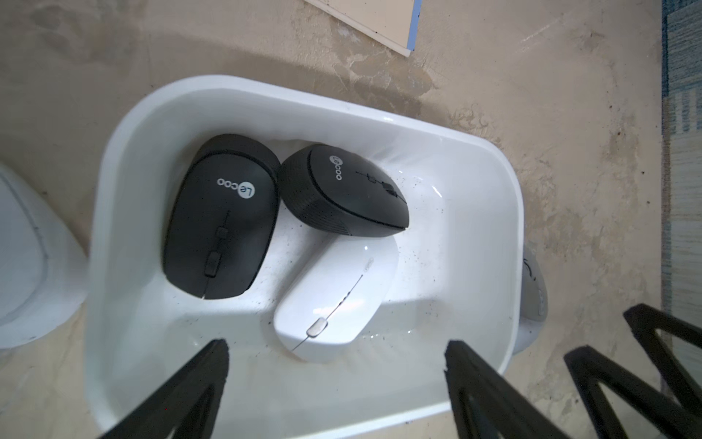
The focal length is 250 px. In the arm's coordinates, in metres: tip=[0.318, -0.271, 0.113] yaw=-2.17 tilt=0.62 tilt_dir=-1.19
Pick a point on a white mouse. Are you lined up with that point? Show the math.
White mouse: at (327, 307)
Spot straight below the gripper: (300, 299)
Gap right in the image ≈ 0.016 m
Gap up in the image ≈ -0.005 m
Image right, in the arm's axes = (cos(yaw), sin(yaw)) = (cos(-2.17), sin(-2.17)) = (-0.564, -0.826)
Image up, in the arm's axes = (-sin(yaw), cos(yaw)) = (0.826, -0.564)
Move = gap right × image right + gap up × image up = 0.016 × (-0.564, -0.826) + (-0.005) × (0.826, -0.564) = (-0.013, -0.010) m
New position = tip + move = (0.318, -0.271) + (-0.013, -0.010) = (0.305, -0.281) m
Length of the move = √((-0.013)² + (-0.010)²) = 0.016 m
Lined up (within 0.02 m)? 0.016 < 0.02, so yes
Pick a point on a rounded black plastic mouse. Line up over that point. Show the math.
Rounded black plastic mouse: at (337, 191)
Spot straight below the gripper: (300, 299)
Gap right in the image ≈ 0.017 m
Gap up in the image ≈ 0.065 m
Image right, in the arm's axes = (cos(yaw), sin(yaw)) = (cos(-2.17), sin(-2.17)) = (-0.564, -0.826)
Image up, in the arm's axes = (-sin(yaw), cos(yaw)) = (0.826, -0.564)
Move = gap right × image right + gap up × image up = 0.017 × (-0.564, -0.826) + 0.065 × (0.826, -0.564) = (0.044, -0.051) m
New position = tip + move = (0.318, -0.271) + (0.044, -0.051) = (0.362, -0.322) m
Length of the move = √(0.044² + (-0.051)²) = 0.067 m
Lined up before the move (within 0.02 m)? 0.067 ≥ 0.02, so no
